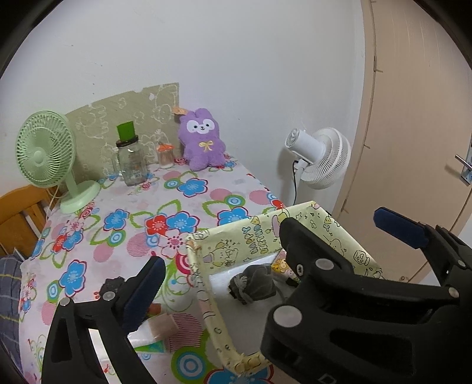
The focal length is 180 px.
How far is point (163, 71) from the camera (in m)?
0.440
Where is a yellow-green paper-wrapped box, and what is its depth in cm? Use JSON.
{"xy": [217, 250], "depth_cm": 22.9}
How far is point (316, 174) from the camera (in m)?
0.693
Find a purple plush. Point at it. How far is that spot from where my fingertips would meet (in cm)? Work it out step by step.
Where the fingertips would meet: at (237, 254), depth ≈ 13.1 cm
Purple plush: at (199, 132), depth ≈ 52.2 cm
Ahead = object depth - fingertip depth = 52.2 - 13.1 = 39.1 cm
Right of the fingertips ≈ -12.0 cm
Down from the fingertips ≈ -26.3 cm
Straight-line distance = √(ahead² + right² + down²) = √(39.1² + (-12.0)² + (-26.3)²) = 48.6 cm
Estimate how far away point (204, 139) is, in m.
0.525
